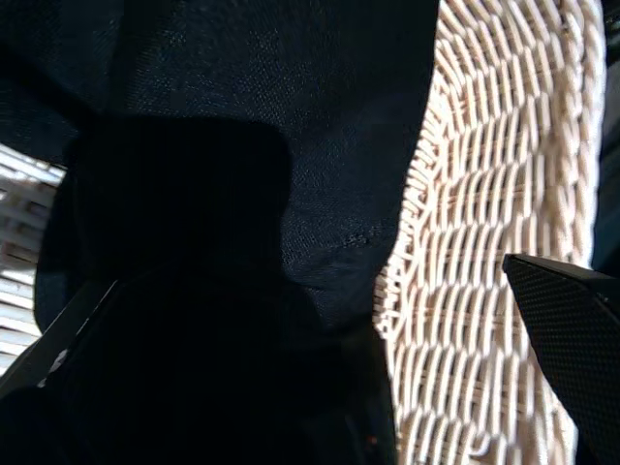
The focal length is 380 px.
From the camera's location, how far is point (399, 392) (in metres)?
0.145

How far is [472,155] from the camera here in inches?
6.38

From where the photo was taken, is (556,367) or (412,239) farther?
(412,239)

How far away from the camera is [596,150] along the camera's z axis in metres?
0.137

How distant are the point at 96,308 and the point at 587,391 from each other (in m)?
0.096

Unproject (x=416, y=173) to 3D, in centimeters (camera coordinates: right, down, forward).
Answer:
(4.8, -2.5, 16.8)

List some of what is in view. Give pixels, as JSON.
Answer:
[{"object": "cloth", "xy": [243, 145]}]

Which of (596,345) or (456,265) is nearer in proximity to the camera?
(596,345)

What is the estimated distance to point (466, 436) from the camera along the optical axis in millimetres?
127

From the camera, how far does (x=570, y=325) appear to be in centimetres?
7.7

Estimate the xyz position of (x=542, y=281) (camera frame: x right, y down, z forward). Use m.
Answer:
(0.054, 0.012, 0.086)

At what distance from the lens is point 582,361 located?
74 mm

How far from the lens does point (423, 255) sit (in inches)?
6.37

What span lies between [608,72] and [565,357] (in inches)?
5.19

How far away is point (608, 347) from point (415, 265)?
94 millimetres

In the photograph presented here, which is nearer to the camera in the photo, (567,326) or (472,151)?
(567,326)

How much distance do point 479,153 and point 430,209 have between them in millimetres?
31

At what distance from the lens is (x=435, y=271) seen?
15.7 cm
